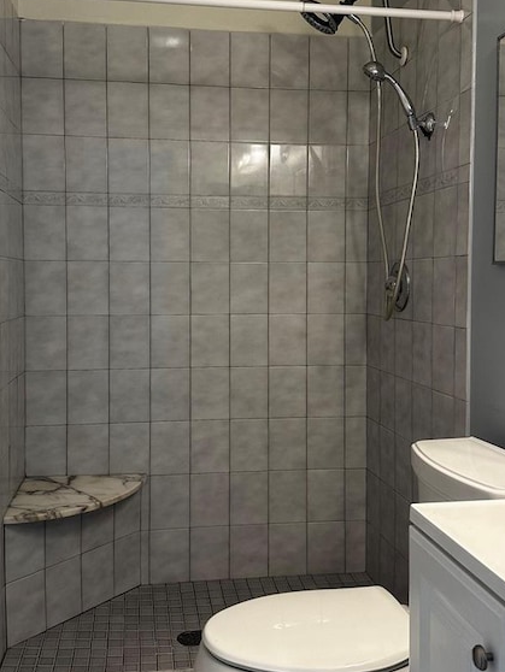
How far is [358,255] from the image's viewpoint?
2959mm

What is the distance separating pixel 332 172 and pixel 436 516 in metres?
1.94

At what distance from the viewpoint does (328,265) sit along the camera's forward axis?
2.94 meters

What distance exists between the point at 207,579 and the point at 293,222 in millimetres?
1460

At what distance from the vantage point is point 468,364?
6.79ft

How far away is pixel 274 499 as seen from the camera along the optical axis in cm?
299

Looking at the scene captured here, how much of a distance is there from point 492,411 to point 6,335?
1.49m

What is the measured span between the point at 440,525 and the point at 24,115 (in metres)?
2.19

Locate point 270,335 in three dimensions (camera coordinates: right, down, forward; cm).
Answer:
(7, 0, 293)

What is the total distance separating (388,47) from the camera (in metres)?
2.56

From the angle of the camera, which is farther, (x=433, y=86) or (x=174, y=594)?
(x=174, y=594)

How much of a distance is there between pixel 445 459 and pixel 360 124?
1626 millimetres

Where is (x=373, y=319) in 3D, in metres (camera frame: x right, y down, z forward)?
(0.47, -0.07, 2.89)

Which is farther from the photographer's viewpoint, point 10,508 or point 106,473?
point 106,473

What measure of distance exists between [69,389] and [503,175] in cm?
175

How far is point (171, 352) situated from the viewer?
287 cm

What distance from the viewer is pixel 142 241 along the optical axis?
9.19 ft

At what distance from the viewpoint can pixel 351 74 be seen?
113 inches

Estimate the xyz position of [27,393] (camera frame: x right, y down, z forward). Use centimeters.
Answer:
(-86, 22, 278)

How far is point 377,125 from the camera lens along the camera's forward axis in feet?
8.79

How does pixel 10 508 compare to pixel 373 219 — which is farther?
pixel 373 219
